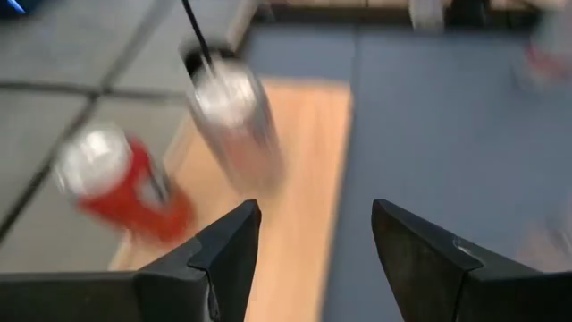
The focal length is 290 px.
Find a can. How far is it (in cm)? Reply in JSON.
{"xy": [120, 187], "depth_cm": 19.2}
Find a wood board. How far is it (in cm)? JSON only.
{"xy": [310, 104], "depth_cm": 37.2}
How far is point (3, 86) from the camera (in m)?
1.801
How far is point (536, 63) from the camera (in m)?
0.389
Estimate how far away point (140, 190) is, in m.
0.204
